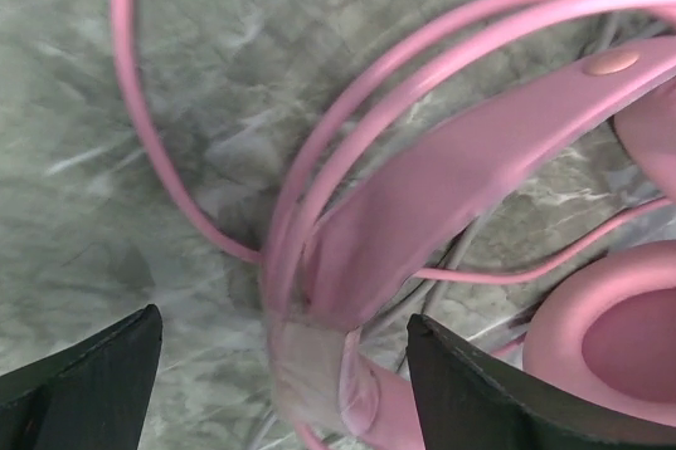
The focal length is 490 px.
**Question:** If this photo were rotated 360 degrees, which side would the pink ear cup at (616,338) be on, left or right?
**Answer:** Right

**Question:** If the photo were rotated 90 degrees clockwise, would the pink ear cup at (616,338) appear below or above the all-pink over-ear headset at (334,265)?
**Answer:** Below

**Question:** Suppose the pink ear cup at (616,338) were placed in the all-pink over-ear headset at (334,265)'s spot. Would it appear larger in the camera image than it does now?
**Answer:** Yes

